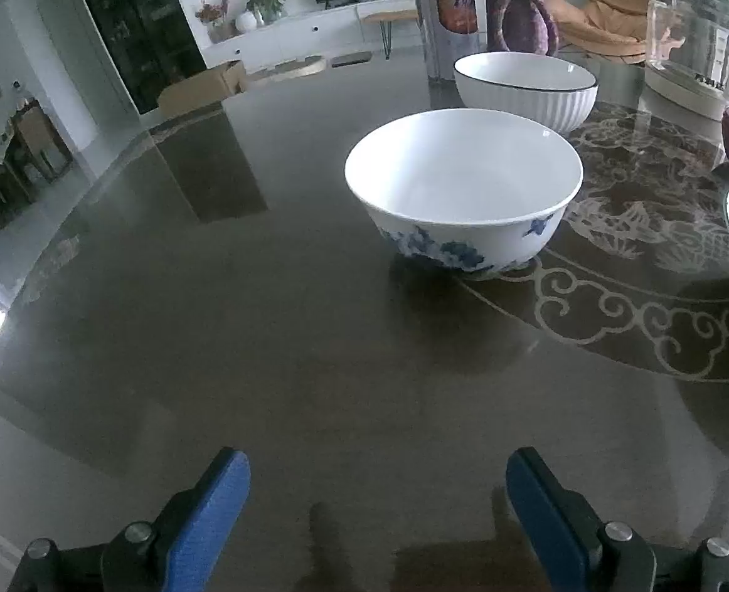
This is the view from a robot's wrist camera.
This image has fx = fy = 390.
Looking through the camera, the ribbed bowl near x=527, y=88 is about 8.5 inches away.
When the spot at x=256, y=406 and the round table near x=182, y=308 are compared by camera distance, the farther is the round table near x=182, y=308.
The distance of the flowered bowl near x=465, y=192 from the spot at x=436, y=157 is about 1.0 inches.
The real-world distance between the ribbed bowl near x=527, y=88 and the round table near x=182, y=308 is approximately 10.5 inches.
